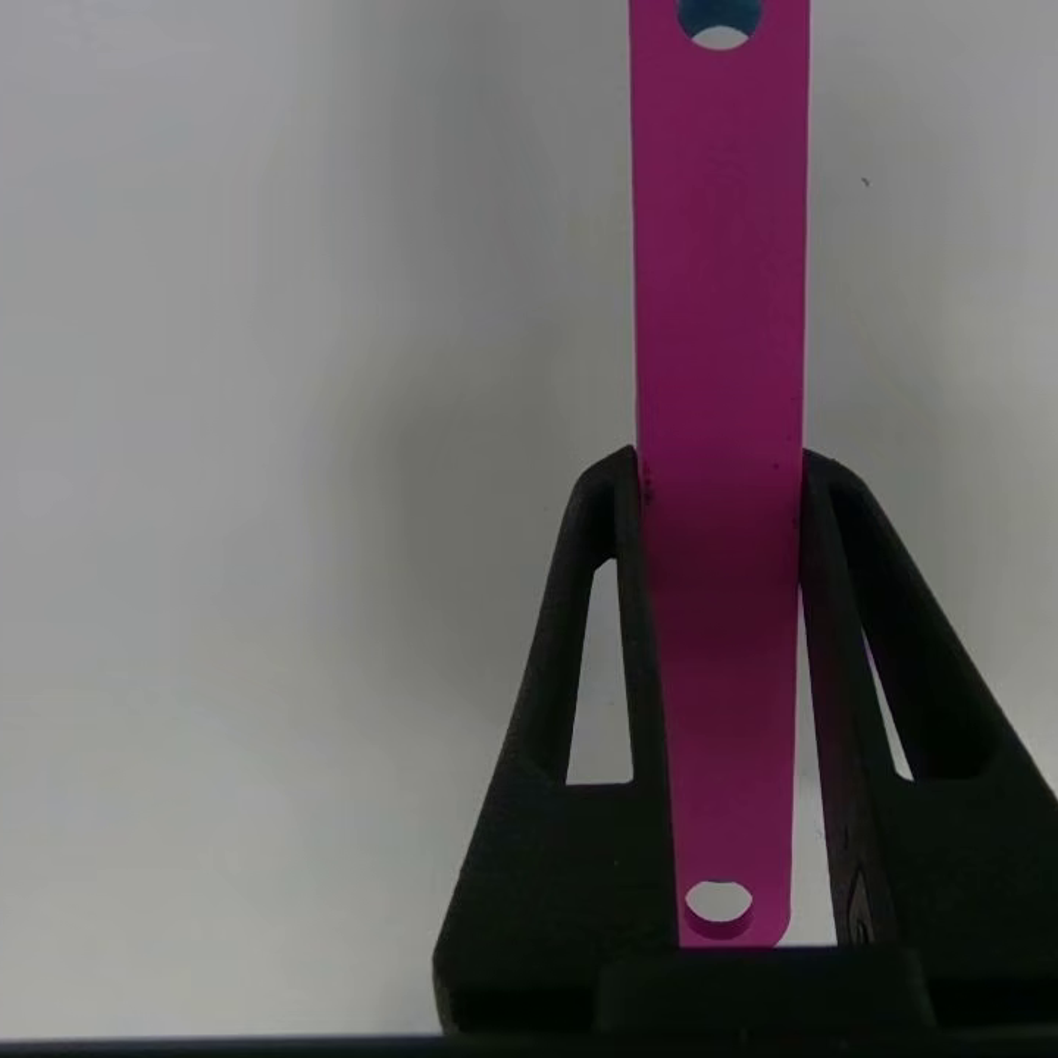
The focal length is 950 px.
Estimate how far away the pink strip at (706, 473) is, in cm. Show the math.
True span: about 2.0 cm
Edges: (639, 473), (803, 473)
Span in pixels = 803 - 639 = 164 px
Distance from the camera = focal length * true span / span in pixels = 950 * 2.0 / 164 = 11.6 cm
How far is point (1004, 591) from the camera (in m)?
0.17
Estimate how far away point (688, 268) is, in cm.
10.8
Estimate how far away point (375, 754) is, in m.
0.17
